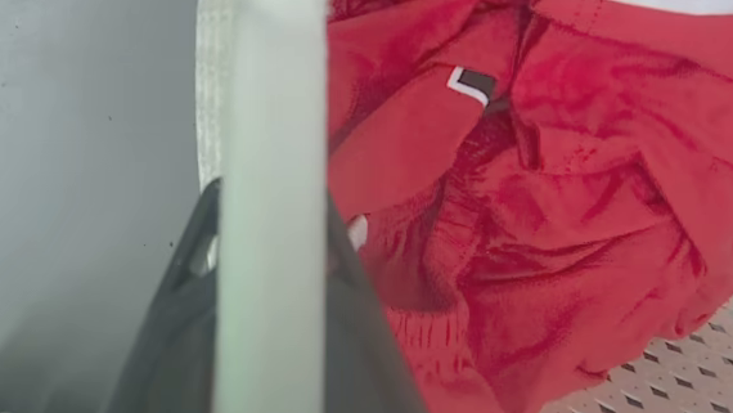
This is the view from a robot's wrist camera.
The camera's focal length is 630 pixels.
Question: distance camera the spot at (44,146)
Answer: 14.4 inches

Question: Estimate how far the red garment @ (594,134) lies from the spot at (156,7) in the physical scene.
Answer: 10.4 inches

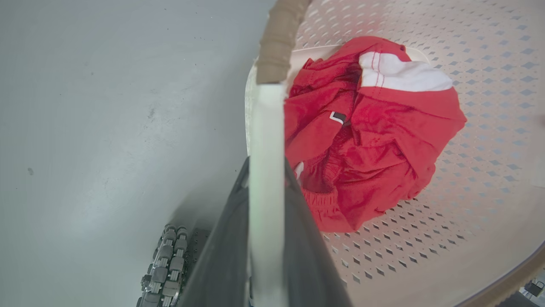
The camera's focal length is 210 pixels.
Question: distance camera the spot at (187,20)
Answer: 13.5 inches

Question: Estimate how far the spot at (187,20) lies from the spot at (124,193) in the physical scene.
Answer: 12.9 inches

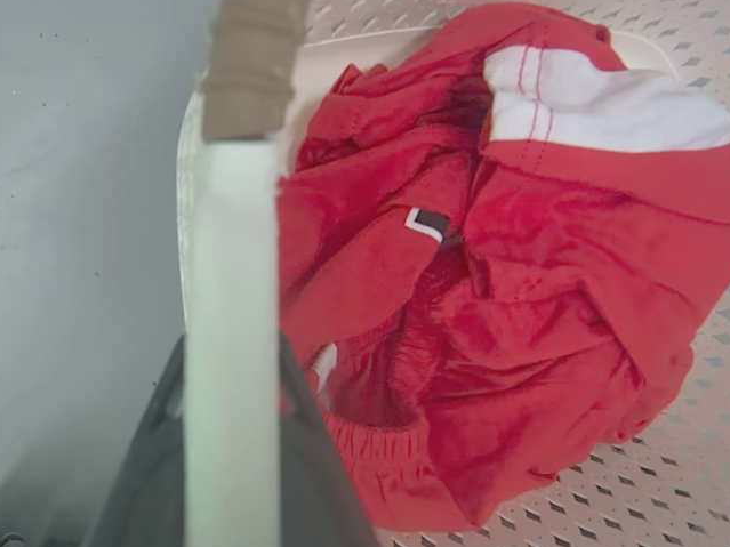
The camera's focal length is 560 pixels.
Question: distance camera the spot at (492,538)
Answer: 9.4 inches

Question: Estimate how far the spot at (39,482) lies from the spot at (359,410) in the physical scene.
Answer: 11.4 inches

